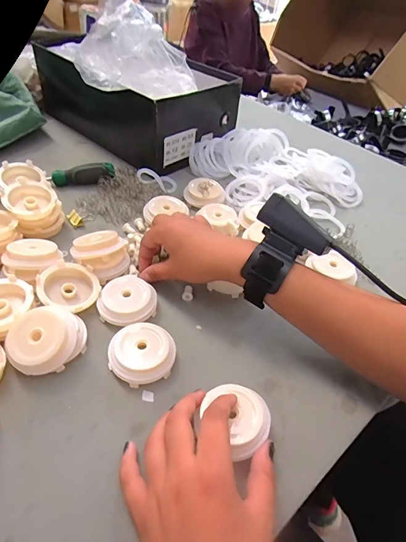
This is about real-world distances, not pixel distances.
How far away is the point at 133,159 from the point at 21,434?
430 mm

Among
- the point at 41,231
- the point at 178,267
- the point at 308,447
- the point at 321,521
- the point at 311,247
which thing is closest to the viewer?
the point at 308,447

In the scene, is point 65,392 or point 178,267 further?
point 178,267

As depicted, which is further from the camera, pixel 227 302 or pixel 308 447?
pixel 227 302

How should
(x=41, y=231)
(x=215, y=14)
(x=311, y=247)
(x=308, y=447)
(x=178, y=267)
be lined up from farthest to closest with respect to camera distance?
(x=215, y=14) > (x=41, y=231) > (x=178, y=267) > (x=311, y=247) > (x=308, y=447)

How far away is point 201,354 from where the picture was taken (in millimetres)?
334

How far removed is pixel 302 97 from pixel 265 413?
4.633 ft

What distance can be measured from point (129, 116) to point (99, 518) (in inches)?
21.61

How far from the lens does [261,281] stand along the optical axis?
30.5 centimetres

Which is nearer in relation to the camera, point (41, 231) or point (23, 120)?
point (41, 231)

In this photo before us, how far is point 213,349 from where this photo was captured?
33.8 cm

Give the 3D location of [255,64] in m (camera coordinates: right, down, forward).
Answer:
(0.226, -0.885, 1.507)

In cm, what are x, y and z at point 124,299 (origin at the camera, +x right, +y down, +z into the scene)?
(-7.8, 2.9, 35.1)

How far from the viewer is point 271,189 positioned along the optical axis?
52.7 cm

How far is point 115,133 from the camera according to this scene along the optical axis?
1.966 feet

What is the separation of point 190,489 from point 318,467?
11.5 cm

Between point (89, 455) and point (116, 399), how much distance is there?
4.5 cm

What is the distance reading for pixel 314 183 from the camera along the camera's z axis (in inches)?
21.73

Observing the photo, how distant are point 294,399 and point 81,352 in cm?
19.5

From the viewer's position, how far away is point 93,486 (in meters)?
0.25

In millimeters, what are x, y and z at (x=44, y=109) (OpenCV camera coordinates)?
(-302, -308, 671)

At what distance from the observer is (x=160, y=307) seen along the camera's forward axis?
36.9 cm

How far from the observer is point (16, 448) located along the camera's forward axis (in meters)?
0.26
